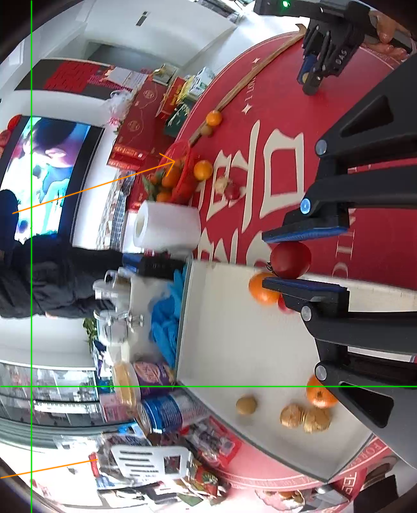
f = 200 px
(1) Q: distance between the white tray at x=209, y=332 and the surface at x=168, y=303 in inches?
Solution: 3.4 in
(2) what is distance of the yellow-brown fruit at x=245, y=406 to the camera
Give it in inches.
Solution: 7.5 in
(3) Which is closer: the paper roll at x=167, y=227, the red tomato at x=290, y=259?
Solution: the red tomato
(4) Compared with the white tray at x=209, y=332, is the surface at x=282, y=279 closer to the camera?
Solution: yes
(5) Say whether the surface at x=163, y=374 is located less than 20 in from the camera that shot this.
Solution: yes
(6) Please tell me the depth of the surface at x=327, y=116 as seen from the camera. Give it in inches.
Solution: 6.5 in
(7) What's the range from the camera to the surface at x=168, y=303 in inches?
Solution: 12.6 in
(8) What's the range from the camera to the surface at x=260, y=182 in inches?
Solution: 9.5 in
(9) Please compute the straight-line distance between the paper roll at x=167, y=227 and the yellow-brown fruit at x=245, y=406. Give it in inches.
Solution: 10.8 in
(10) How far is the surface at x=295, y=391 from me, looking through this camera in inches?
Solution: 6.5 in
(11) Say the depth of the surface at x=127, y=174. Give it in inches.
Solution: 56.9 in
